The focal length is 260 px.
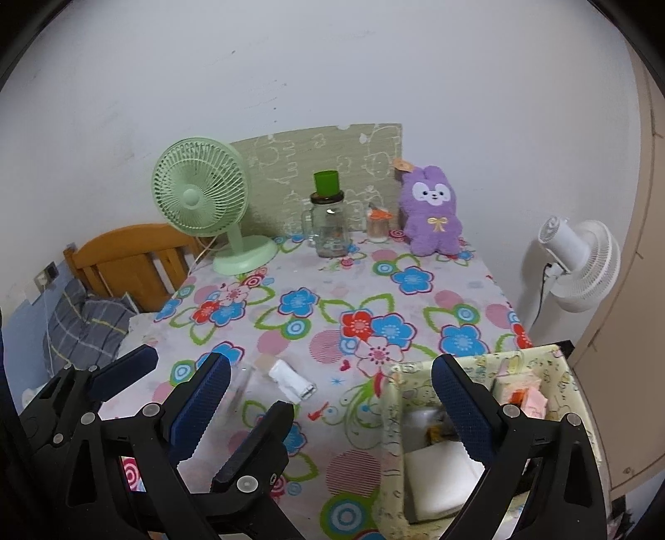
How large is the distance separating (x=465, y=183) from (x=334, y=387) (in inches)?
23.14

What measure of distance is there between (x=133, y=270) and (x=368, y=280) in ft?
2.877

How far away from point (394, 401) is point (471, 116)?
651 millimetres

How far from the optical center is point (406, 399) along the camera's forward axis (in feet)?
0.770

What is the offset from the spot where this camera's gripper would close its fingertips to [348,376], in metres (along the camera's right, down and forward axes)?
(0.022, 0.083, 0.191)

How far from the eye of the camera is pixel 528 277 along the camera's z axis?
70.6 cm

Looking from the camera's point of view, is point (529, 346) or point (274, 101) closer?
point (529, 346)

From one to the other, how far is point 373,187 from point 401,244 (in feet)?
0.531

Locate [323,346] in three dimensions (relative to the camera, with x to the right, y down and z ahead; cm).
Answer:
(-1.0, 9.0, 36.6)

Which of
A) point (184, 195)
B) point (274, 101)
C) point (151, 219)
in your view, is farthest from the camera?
point (151, 219)

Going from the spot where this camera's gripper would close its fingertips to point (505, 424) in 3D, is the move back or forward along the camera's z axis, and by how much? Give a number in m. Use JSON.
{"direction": "back", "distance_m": 0.070}

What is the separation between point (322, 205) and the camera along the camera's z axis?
0.505 m

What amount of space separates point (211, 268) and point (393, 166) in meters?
0.520

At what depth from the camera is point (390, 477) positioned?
0.136 meters

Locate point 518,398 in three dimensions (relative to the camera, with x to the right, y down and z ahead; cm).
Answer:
(18.4, 11.1, 18.2)

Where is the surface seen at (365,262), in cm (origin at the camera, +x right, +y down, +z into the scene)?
(7.5, -4.6, 53.8)

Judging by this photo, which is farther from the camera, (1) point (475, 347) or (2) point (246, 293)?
(2) point (246, 293)

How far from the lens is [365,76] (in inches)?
17.30

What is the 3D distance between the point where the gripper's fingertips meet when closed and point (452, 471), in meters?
0.160

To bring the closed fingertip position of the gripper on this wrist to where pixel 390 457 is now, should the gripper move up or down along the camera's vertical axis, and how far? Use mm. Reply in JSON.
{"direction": "down", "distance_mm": 85}

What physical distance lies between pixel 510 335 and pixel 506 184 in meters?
0.466

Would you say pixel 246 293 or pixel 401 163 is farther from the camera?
pixel 401 163

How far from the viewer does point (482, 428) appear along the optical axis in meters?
0.063

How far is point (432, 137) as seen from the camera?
0.512 m

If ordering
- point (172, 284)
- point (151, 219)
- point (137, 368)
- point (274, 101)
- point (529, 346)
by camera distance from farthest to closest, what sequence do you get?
1. point (172, 284)
2. point (151, 219)
3. point (274, 101)
4. point (529, 346)
5. point (137, 368)

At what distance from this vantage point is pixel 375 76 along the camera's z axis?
1.433 ft

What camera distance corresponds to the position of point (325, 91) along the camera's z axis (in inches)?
18.46
